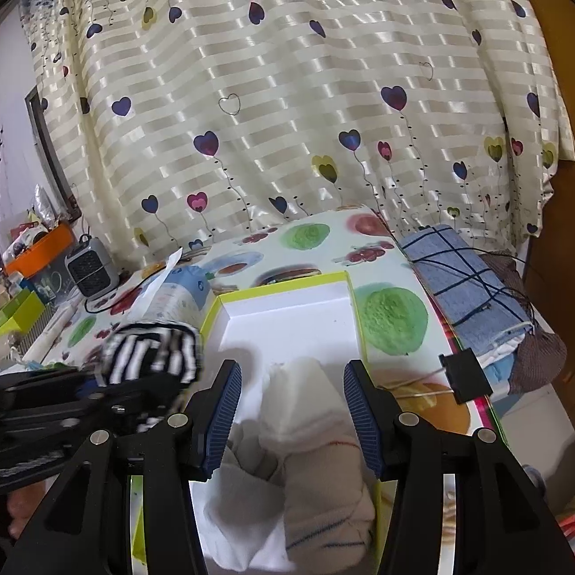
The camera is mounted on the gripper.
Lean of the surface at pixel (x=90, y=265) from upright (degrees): 1°
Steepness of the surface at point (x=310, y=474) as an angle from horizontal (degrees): 10°
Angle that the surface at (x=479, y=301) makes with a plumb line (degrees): 79°
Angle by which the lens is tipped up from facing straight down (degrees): 57°
